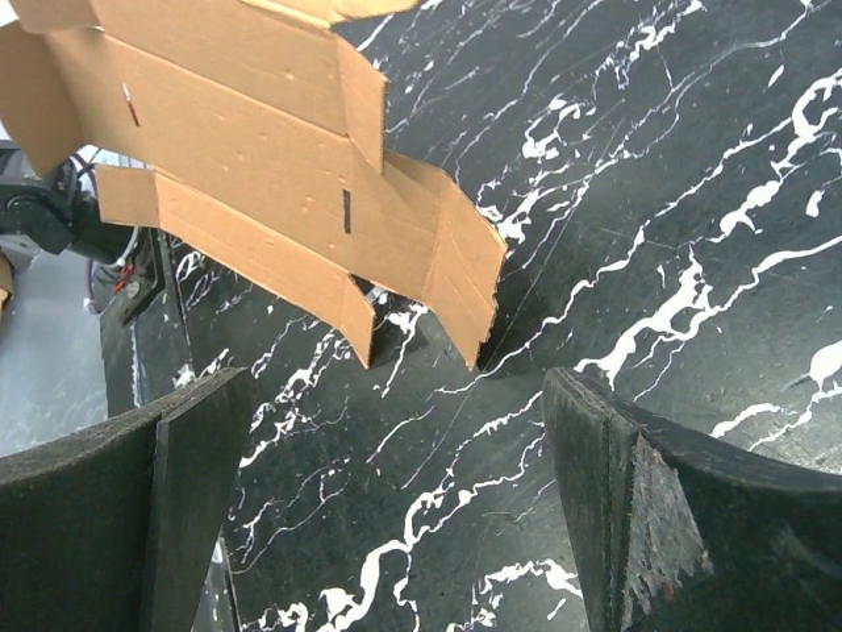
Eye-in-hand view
If we only count the gripper's forward direction, how far is the cardboard seen at [253, 108] from the fingertips?
17.4 centimetres
Test item: indicate whether the cardboard seen at [253, 108] is located left or right of the gripper.
left
